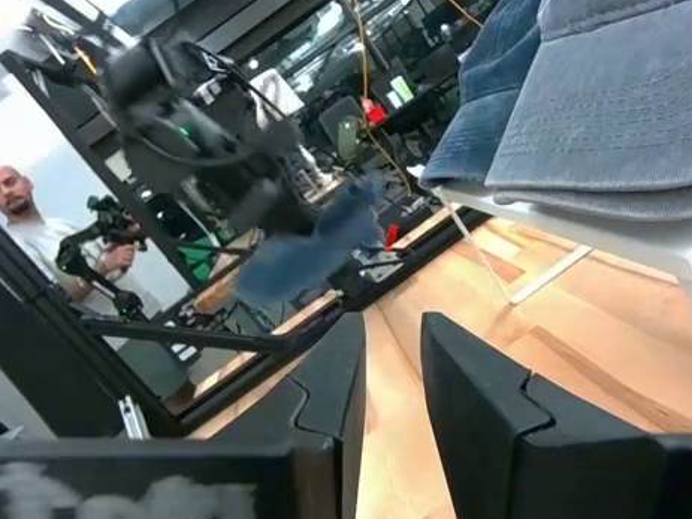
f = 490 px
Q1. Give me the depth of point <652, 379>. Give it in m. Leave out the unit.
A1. 0.329

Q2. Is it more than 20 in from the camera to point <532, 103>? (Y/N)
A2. N

